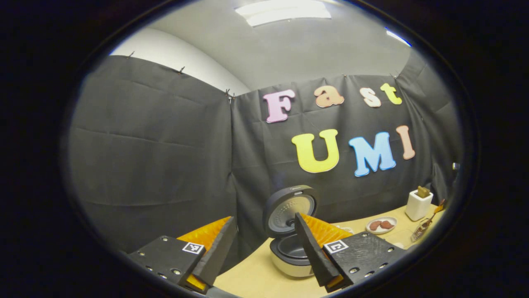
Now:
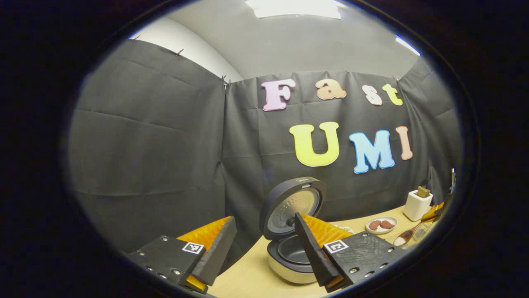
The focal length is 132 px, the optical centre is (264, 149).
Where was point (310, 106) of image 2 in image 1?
[310, 115]
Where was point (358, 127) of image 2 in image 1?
[358, 132]
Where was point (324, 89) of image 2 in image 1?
[322, 96]
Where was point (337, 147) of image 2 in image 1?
[337, 153]
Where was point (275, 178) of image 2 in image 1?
[281, 184]
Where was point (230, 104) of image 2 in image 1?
[236, 118]
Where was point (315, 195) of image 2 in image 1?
[309, 200]
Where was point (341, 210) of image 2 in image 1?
[344, 211]
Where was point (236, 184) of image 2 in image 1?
[246, 191]
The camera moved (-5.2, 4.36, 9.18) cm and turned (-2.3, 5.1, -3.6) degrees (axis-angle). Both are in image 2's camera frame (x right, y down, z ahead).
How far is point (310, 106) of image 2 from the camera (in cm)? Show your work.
In image 1: (310, 115)
Lens distortion: too large to triangulate
Estimated depth ≈ 93.7 cm
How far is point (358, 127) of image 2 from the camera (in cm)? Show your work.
In image 1: (358, 132)
Lens distortion: too large to triangulate
Estimated depth ≈ 79.4 cm
